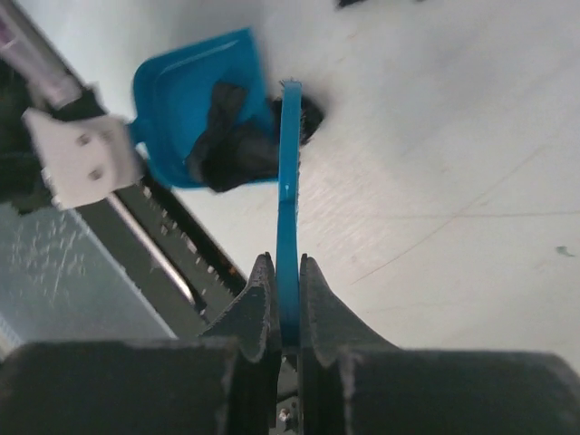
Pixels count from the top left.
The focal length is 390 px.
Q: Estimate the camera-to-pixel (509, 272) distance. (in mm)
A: 301 mm, roughly.
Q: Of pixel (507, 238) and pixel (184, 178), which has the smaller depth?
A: Pixel (507, 238) is the nearer one.
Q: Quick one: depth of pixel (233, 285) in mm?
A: Somewhere near 432 mm.
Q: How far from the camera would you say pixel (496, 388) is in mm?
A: About 31 mm from the camera.
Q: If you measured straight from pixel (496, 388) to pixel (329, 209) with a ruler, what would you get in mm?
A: Close to 320 mm.
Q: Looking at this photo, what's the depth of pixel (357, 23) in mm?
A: Depth: 291 mm.
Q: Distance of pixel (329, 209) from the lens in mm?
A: Roughly 350 mm from the viewpoint.
